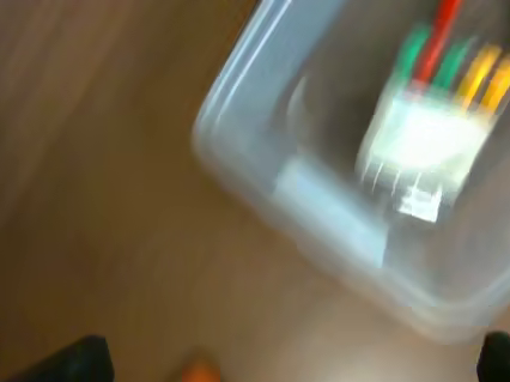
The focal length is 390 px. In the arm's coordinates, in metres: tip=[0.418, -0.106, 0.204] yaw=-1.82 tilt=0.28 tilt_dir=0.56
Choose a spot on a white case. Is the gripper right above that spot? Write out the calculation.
White case: at (423, 138)
Where the gripper would land: (354, 190)
Error right in the image ≈ 0.042 m
Error up in the image ≈ 0.043 m
Image right, in the arm's axes = (cos(yaw), sin(yaw)) = (cos(-1.82), sin(-1.82)) = (-0.247, -0.969)
Image up, in the arm's axes = (-sin(yaw), cos(yaw)) = (0.969, -0.247)
Move = error right * image right + error up * image up = 0.042 * (-0.247, -0.969) + 0.043 * (0.969, -0.247) = (0.031, -0.051) m
Goal = tip + move = (0.418, -0.106) + (0.031, -0.051) = (0.449, -0.157) m
Length of the move = sqrt(0.031^2 + (-0.051)^2) = 0.060 m
Lined up (within 0.02 m)? 0.060 >= 0.02, so no
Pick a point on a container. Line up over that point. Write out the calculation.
Container: at (309, 216)
Where the gripper would land: (354, 190)
Error right in the image ≈ -0.035 m
Error up in the image ≈ -0.022 m
Image right, in the arm's axes = (cos(yaw), sin(yaw)) = (cos(-1.82), sin(-1.82)) = (-0.247, -0.969)
Image up, in the arm's axes = (-sin(yaw), cos(yaw)) = (0.969, -0.247)
Move = error right * image right + error up * image up = -0.035 * (-0.247, -0.969) + (-0.022) * (0.969, -0.247) = (-0.013, 0.039) m
Goal = tip + move = (0.418, -0.106) + (-0.013, 0.039) = (0.405, -0.067) m
Length of the move = sqrt((-0.013)^2 + 0.039^2) = 0.041 m
Lined up to begin with (within 0.02 m)? 0.041 >= 0.02, so no
